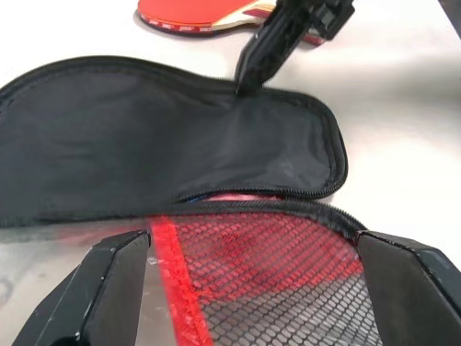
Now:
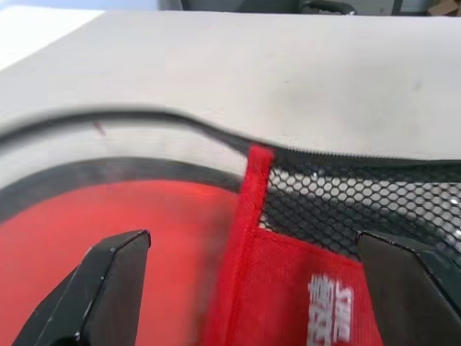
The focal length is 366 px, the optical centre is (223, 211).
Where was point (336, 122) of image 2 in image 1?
hidden
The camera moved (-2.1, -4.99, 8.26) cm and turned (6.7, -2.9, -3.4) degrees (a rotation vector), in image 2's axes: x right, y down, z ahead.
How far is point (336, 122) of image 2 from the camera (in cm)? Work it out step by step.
Same point in image 1: hidden, so can't triangulate
Depth: about 30.1 cm
